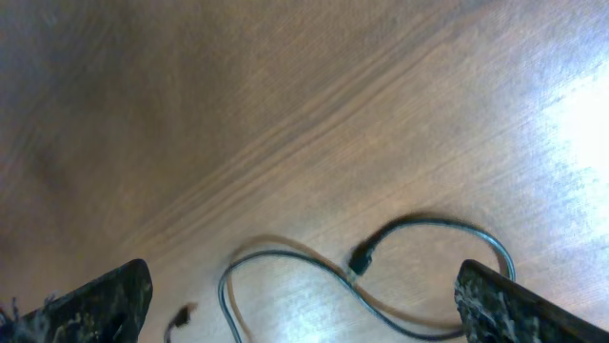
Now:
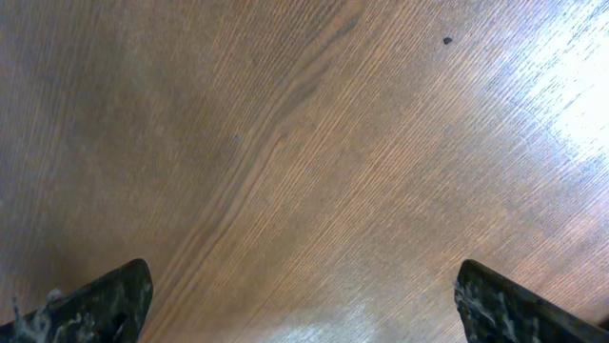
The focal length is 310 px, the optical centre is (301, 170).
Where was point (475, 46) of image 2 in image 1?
out of view
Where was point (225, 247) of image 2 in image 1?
[313, 153]
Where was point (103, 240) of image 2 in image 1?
[165, 104]
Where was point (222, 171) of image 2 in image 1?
[354, 59]
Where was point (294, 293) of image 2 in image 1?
[368, 229]
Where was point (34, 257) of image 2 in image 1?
[71, 102]
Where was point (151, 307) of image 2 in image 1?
[191, 200]
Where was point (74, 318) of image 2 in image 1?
on the gripper
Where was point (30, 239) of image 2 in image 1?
[74, 78]
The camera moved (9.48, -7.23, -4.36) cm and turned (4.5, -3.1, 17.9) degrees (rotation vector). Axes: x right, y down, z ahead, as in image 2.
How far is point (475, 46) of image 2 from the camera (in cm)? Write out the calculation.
In image 1: out of view, so can't triangulate
Depth by eye ≈ 20.2 cm
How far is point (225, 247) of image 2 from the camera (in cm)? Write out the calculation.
In image 1: (313, 153)
Lens distortion: small
Without the rotation = (313, 153) rotated by (-4.5, 3.1, -17.9) degrees = (328, 171)
Parallax in x = 328 - 225 = 103 px
Pixels from centre = 328 - 301 = 27 px
Depth = (focal length * move right - pixels from centre * move ahead) / parallax = (310 * 9.48 - 27 * (-4.36)) / 103 = (2938.8 - (-117.72)) / 103 = 3056.52 / 103 = 29.7 cm
